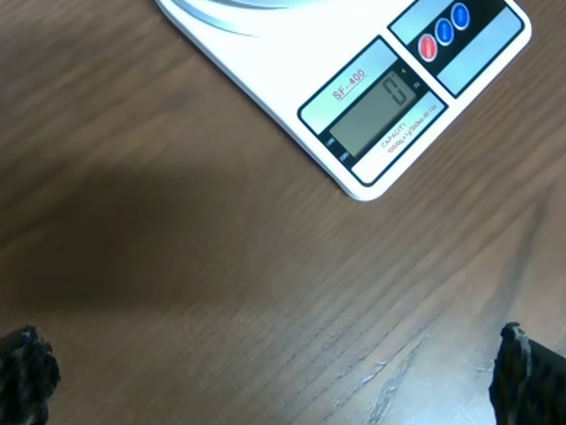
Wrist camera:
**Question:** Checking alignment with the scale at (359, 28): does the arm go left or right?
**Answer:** right

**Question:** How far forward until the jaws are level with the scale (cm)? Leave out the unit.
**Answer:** 20.0

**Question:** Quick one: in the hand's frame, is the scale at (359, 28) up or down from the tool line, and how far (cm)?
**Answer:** up: 4.1

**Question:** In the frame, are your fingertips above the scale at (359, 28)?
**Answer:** no

